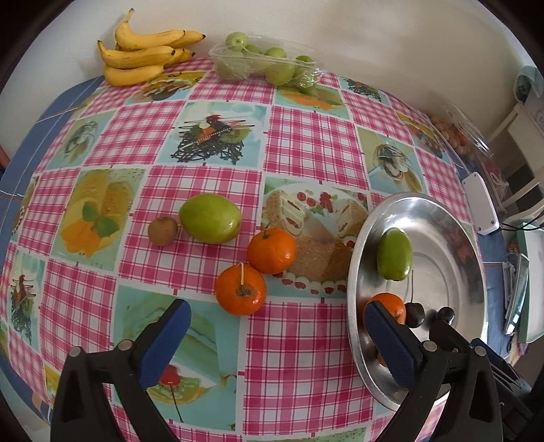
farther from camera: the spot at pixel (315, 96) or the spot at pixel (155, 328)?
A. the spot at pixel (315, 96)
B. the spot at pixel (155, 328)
A

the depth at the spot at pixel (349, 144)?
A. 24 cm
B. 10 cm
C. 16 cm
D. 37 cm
A

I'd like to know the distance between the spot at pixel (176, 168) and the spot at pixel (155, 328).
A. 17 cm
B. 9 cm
A

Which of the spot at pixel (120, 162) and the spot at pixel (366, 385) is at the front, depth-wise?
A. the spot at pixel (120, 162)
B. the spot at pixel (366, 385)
B

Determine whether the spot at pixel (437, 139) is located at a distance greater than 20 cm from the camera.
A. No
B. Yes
B

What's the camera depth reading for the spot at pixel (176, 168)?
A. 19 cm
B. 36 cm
A

